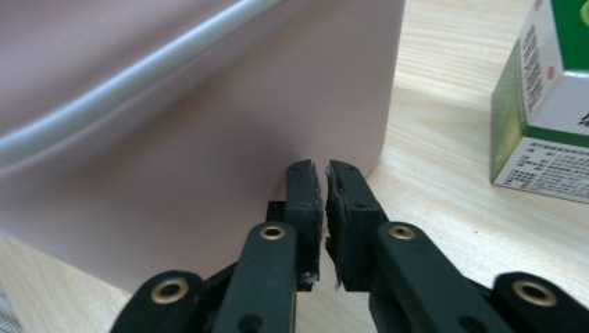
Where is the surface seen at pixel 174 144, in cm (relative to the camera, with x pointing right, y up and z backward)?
(-2.5, 0.4, -6.3)

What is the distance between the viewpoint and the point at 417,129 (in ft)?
0.67

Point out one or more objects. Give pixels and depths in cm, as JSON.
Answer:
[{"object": "carton", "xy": [542, 104], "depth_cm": 12.6}, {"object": "pink box", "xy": [210, 139], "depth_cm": 6.9}]

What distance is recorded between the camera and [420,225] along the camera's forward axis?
16.1 cm

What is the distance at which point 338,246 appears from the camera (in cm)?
8.1

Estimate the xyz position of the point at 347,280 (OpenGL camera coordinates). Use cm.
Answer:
(1.4, -3.0, -7.8)

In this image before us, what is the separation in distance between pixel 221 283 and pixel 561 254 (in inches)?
6.42

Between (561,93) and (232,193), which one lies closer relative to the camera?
(232,193)

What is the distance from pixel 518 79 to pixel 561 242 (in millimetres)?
86

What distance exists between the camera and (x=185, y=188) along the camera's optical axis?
70mm

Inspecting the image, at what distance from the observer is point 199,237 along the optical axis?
3.24 inches

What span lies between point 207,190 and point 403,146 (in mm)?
154

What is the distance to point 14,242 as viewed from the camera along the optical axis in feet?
0.63

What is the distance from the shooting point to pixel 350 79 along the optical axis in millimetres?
98

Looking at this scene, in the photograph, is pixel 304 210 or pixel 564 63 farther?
pixel 564 63

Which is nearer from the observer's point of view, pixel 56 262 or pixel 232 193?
pixel 232 193

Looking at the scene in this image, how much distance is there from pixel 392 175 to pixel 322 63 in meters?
0.12

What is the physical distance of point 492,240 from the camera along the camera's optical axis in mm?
151
